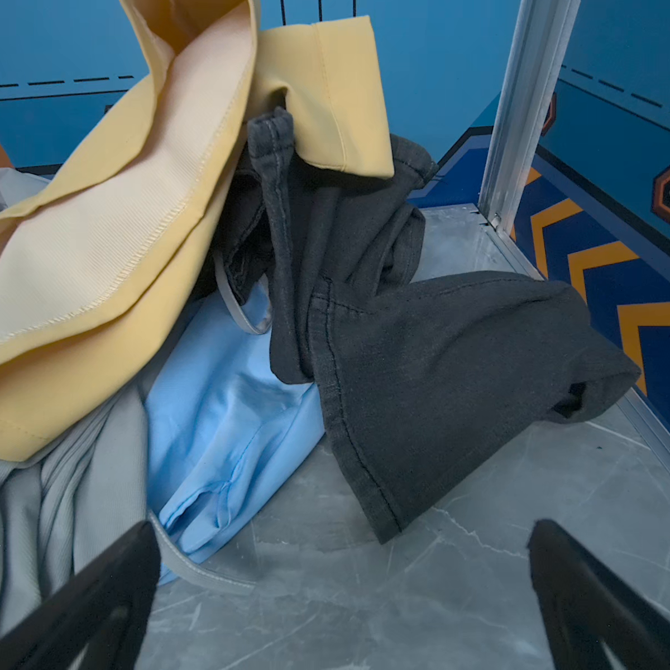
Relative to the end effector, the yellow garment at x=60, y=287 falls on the left.
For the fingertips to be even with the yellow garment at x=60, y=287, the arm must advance fourteen centimetres.
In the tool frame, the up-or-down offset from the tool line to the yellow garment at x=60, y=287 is one centimetre up.
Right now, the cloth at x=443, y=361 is nineteen centimetres from the gripper tips.
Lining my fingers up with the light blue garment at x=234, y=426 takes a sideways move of seven centimetres left.
